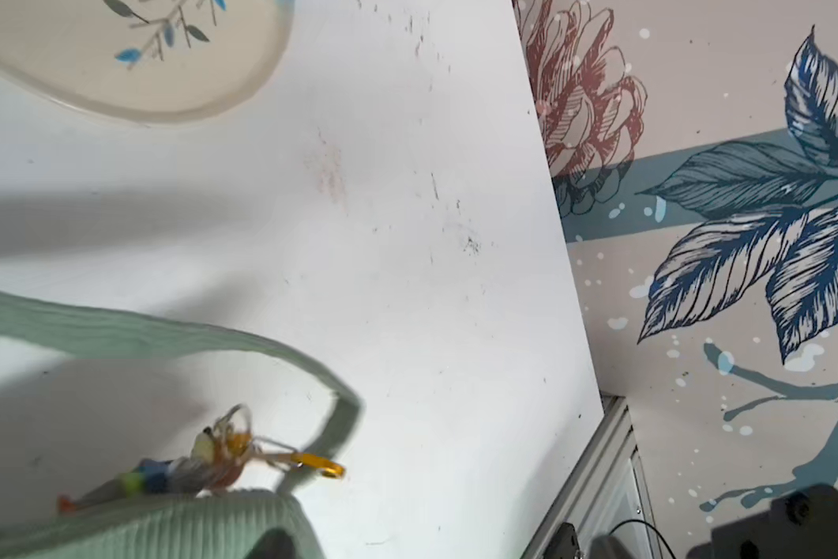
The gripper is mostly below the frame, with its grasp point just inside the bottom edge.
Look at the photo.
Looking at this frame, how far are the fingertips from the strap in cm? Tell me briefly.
The strap lies roughly 22.5 centimeters from the fingertips.
